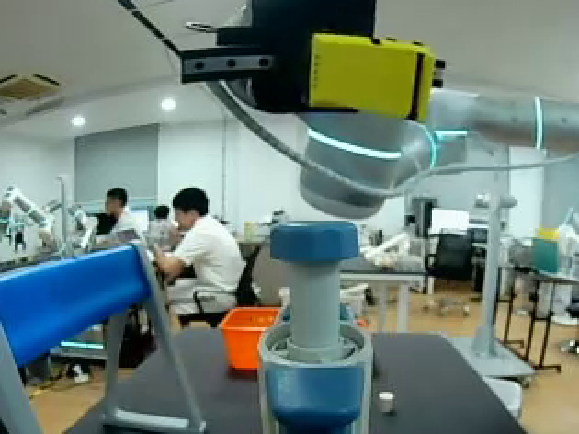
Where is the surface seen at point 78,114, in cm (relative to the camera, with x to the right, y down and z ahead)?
(-290.7, -155.2, 476.4)

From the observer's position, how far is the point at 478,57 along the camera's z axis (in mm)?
3317

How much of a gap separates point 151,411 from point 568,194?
6.844 meters

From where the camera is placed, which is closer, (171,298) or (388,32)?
(171,298)

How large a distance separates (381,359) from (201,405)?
395 mm

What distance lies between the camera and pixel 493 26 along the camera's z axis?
2.618 m

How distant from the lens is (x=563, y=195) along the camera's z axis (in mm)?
5331

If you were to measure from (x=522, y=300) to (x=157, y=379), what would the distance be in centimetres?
462.1

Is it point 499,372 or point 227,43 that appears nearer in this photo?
point 227,43

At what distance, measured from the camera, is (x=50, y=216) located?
255.8 centimetres

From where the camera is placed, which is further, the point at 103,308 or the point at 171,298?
the point at 171,298

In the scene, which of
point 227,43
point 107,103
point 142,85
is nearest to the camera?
point 227,43

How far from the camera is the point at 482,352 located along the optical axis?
2455 mm

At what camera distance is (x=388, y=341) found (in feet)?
2.924

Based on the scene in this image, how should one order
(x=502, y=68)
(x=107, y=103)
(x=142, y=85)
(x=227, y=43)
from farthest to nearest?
(x=107, y=103) → (x=142, y=85) → (x=502, y=68) → (x=227, y=43)

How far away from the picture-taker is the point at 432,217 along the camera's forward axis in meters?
5.310

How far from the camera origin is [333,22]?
0.184m

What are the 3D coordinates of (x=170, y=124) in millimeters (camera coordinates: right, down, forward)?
(-1866, -1520, 5874)

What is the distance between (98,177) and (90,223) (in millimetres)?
3275

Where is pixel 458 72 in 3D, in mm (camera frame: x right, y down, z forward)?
(1783, -1666, 3811)

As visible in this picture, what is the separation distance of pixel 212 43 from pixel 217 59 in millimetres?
3567

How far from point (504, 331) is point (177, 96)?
178.35 inches

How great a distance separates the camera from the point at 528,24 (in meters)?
2.419
